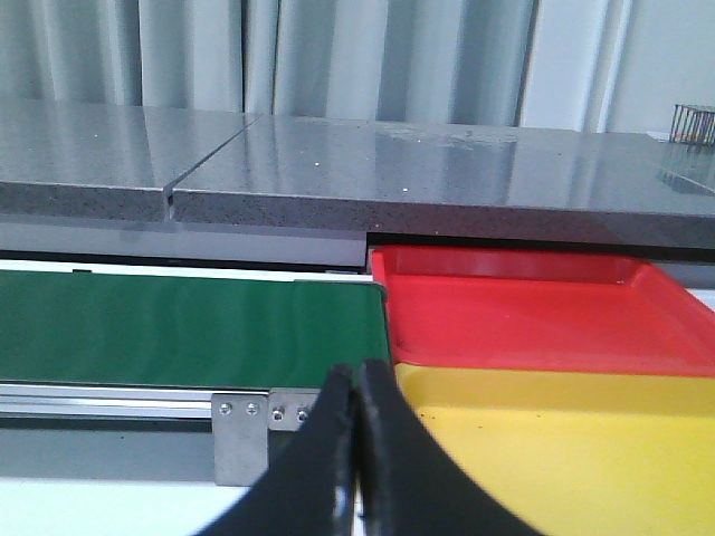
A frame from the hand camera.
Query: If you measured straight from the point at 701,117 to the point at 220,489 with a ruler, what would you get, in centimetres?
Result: Best guess: 114.9 cm.
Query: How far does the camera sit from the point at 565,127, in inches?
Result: 46.9 in.
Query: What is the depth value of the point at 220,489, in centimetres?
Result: The depth is 34.5 cm.
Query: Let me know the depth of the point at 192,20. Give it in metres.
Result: Depth: 1.132 m.
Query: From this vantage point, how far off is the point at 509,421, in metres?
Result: Somewhere near 0.411 m.
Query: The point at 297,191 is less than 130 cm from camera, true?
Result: yes
